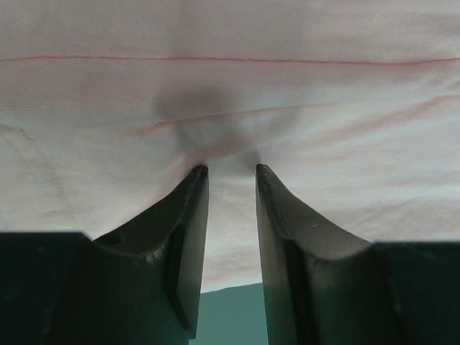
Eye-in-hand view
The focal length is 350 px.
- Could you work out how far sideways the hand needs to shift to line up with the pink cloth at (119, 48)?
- 3.4 centimeters to the left.
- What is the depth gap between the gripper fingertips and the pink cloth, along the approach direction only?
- 0.7 centimeters.
